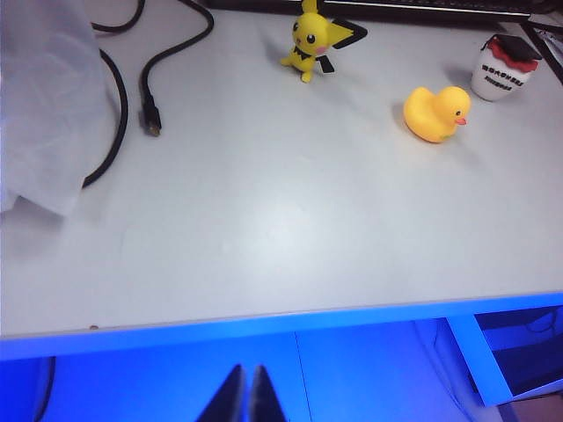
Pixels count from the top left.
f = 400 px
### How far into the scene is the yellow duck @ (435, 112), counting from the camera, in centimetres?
Somewhere near 32 centimetres.

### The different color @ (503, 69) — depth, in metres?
Estimated at 0.37 metres.

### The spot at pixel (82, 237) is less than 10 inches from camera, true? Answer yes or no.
yes

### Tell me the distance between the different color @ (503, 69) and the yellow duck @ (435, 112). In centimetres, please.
About 11 centimetres, straight-line.

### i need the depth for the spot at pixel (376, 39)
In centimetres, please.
Around 42 centimetres.

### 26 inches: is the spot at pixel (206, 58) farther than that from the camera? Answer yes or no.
no

